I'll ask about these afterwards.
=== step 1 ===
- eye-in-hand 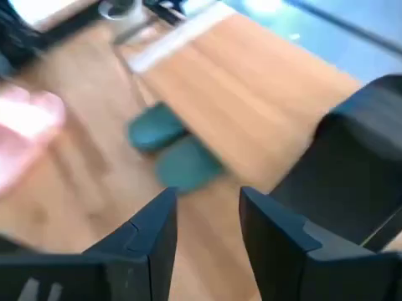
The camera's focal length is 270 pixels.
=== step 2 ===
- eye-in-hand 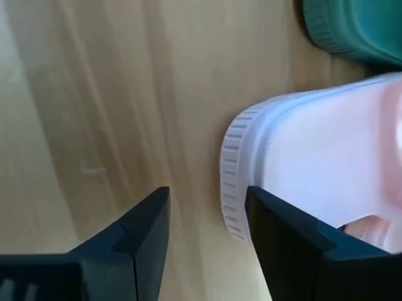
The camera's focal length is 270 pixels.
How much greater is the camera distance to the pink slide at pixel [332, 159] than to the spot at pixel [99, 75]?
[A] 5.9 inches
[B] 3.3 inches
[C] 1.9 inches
C

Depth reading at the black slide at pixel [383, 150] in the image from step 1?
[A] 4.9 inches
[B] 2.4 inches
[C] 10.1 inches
C

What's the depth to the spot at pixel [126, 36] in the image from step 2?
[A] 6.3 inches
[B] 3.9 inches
B

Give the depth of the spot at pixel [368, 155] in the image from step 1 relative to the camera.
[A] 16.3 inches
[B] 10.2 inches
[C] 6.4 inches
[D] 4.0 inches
B

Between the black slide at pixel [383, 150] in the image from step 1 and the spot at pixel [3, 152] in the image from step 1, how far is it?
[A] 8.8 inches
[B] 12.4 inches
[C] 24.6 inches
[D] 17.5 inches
C

